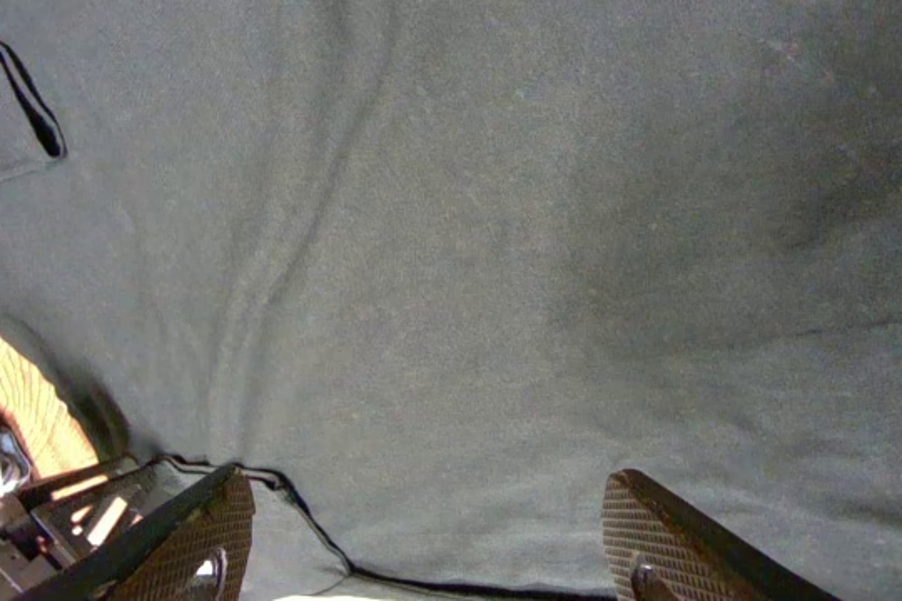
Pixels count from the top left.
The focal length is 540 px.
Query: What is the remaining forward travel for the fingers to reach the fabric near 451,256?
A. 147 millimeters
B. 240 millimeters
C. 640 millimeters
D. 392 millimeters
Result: A
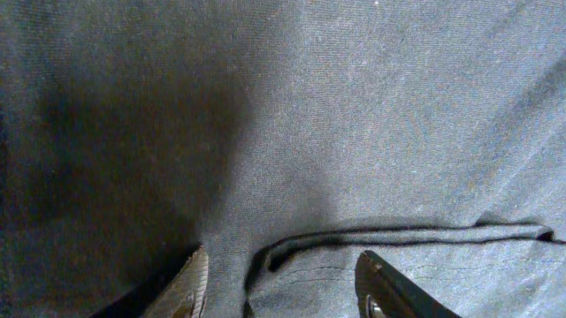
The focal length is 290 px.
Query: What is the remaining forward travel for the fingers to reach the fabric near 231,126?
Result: 18 millimeters
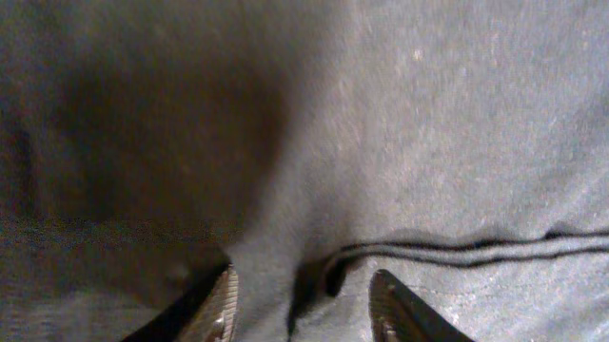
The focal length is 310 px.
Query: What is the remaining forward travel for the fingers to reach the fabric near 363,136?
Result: 18 millimeters
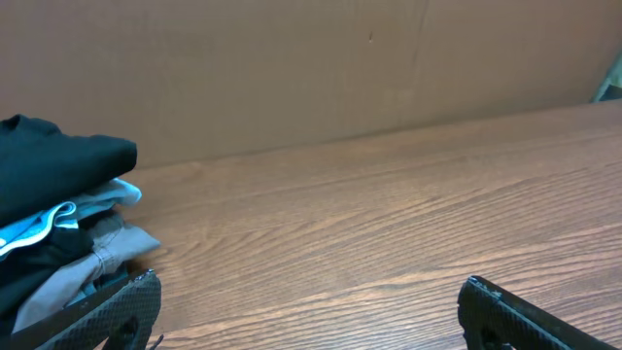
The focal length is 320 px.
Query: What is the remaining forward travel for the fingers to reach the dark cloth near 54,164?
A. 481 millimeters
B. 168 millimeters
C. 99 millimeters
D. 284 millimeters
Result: B
